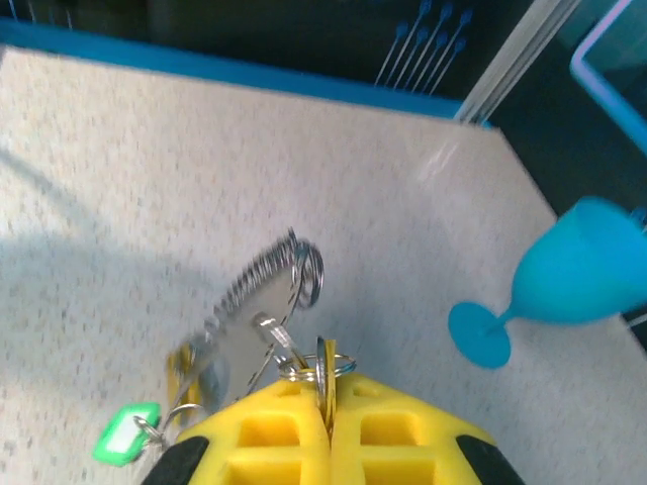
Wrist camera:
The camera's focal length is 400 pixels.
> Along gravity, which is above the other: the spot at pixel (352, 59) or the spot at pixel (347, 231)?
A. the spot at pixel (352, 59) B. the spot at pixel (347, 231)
A.
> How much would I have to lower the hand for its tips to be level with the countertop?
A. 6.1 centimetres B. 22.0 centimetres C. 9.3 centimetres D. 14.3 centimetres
B.
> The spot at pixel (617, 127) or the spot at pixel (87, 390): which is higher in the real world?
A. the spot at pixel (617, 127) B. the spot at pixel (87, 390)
A.
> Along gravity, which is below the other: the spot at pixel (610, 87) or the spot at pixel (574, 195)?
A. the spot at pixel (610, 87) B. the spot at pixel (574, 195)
B.
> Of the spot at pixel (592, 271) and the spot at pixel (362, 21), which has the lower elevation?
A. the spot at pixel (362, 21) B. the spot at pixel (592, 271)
A.
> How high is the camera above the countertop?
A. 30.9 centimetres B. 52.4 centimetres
A.
